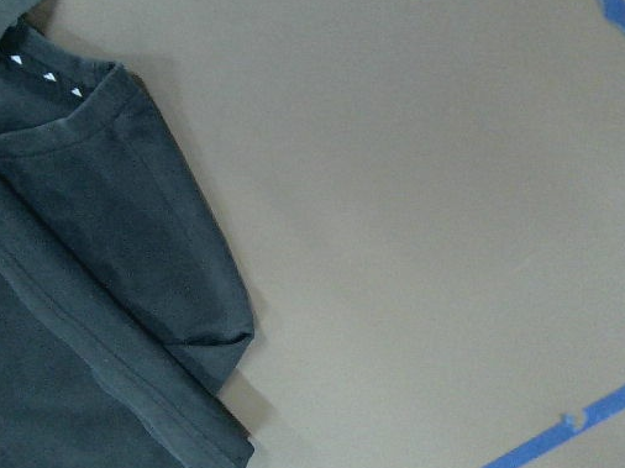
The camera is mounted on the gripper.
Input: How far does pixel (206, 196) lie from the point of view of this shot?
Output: 11.9 in
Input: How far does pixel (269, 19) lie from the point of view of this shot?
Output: 10.7 in
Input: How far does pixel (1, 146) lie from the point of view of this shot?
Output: 12.7 in
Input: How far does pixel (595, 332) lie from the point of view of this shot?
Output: 10.5 in
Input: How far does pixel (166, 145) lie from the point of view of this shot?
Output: 11.4 in
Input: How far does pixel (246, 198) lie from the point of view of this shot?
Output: 11.7 in
